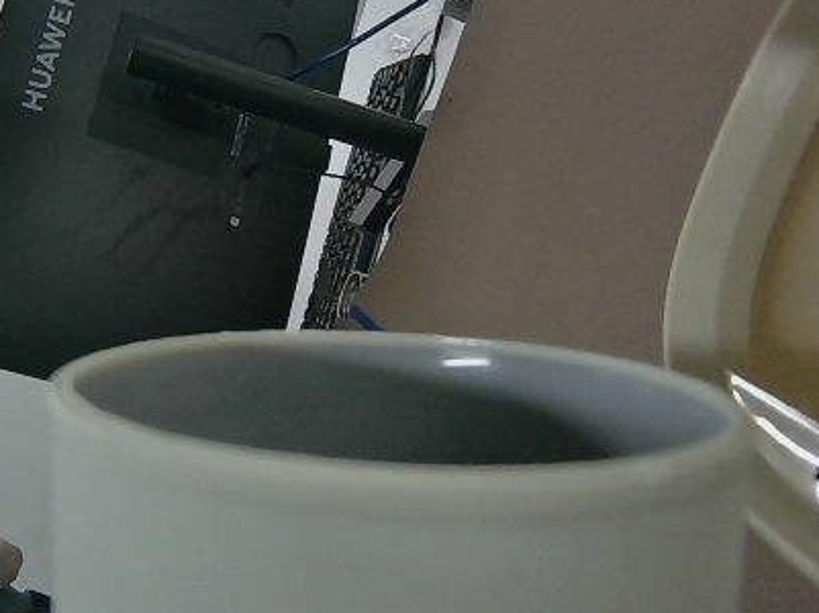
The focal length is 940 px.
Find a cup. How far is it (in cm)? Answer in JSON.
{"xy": [370, 552], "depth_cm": 9.5}
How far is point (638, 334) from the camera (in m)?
0.428
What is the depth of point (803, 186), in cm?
19.9
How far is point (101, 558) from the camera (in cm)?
11.0
